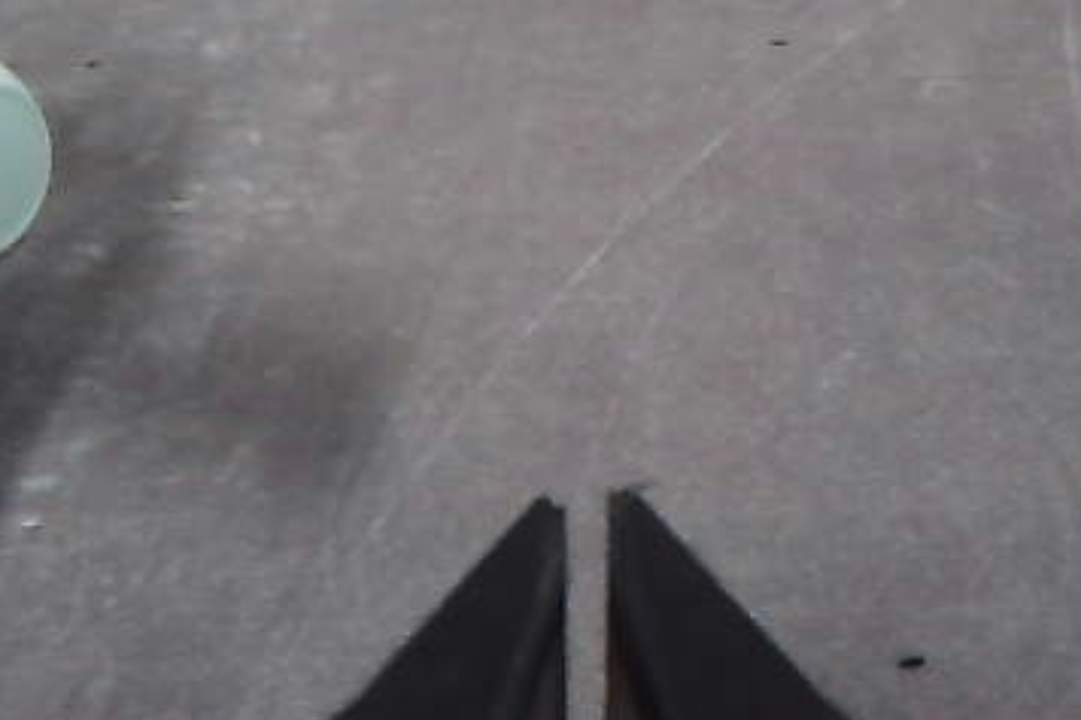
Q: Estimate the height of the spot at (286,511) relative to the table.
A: Its height is 0.000 metres.
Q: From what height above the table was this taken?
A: The camera is at 0.211 metres.
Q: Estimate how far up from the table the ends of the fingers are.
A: The tips are 0.116 metres up.
